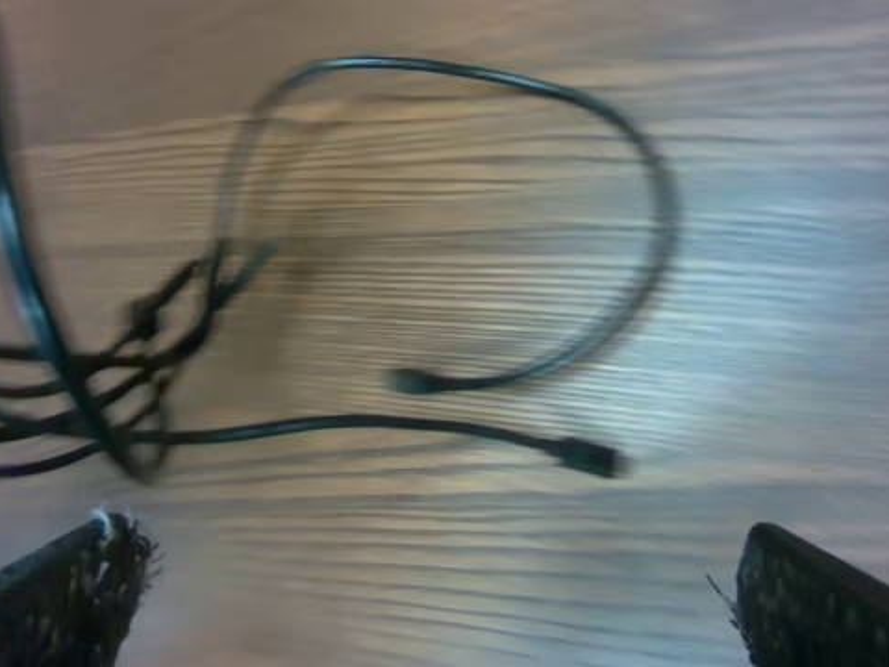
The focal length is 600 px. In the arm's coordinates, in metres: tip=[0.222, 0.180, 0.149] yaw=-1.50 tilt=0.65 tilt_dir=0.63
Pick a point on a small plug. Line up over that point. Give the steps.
Small plug: pixel (580, 454)
Spot straight below the gripper: (598, 458)
Offset right in the image: about -0.007 m
Offset up in the image: about 0.001 m
Image right, in the arm's axes = (cos(yaw), sin(yaw)) = (cos(-1.50), sin(-1.50)) = (0.071, -0.997)
Image up, in the arm's axes = (-sin(yaw), cos(yaw)) = (0.997, 0.071)
Move = offset right * image right + offset up * image up = -0.007 * (0.071, -0.997) + 0.001 * (0.997, 0.071) = (0.001, 0.007) m
Target = tip + move = (0.222, 0.180) + (0.001, 0.007) = (0.223, 0.187) m
Length of the move = sqrt(0.001^2 + 0.007^2) = 0.007 m
Lined up before moving (within 0.02 m)? 0.007 < 0.02, so yes
